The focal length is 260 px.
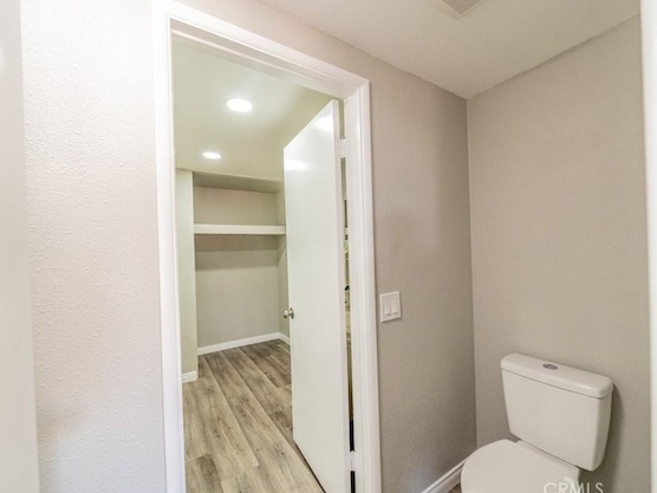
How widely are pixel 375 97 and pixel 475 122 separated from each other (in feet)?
2.51

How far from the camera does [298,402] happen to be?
169cm

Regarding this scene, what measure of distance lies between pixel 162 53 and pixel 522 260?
5.81ft

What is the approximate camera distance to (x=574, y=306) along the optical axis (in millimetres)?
1246

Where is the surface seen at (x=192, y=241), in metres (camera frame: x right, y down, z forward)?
(-1.42, -0.05, 2.65)

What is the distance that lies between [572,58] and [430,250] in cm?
105

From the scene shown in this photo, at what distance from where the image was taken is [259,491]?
56.5 inches

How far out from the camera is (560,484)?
3.39 ft

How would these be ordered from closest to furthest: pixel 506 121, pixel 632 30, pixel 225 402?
1. pixel 632 30
2. pixel 506 121
3. pixel 225 402

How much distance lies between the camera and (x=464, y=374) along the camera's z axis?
1.57m

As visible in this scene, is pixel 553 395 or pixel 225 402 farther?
pixel 225 402

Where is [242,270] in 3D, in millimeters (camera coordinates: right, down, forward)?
(-1276, 348, 3800)

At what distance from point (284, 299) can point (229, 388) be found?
159 cm

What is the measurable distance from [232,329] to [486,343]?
320cm

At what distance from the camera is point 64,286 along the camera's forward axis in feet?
2.06

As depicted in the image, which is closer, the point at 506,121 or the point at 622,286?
the point at 622,286

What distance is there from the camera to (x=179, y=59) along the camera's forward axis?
3.90ft

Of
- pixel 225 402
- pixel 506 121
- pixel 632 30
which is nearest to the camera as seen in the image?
pixel 632 30

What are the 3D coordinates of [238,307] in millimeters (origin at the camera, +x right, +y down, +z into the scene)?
(-1328, 894, 3745)

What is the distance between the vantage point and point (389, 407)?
4.02ft

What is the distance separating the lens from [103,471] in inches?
25.9

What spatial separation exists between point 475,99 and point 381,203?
988mm

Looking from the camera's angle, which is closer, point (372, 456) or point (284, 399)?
point (372, 456)
